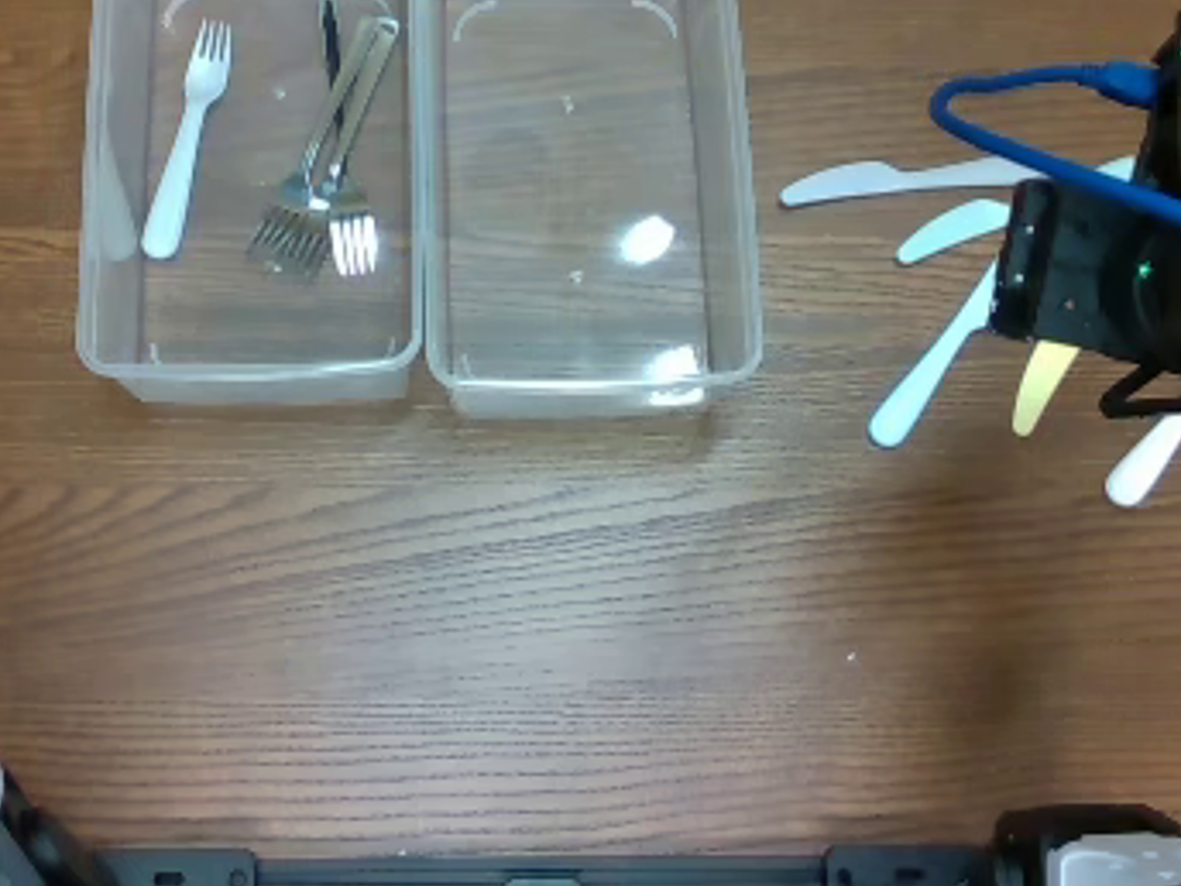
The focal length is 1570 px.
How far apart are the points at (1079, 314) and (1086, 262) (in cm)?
2.1
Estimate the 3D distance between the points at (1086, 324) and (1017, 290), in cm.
3.2
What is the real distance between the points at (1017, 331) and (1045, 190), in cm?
5.9
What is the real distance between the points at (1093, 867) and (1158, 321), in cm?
24.5
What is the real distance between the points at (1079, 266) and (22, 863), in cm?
51.1
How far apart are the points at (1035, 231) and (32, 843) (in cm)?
50.9
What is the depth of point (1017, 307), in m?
0.654
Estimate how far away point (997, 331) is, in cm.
65.4
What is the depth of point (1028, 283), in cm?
64.8
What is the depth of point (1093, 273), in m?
0.628
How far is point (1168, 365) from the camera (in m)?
0.629
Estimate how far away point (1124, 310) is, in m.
0.608
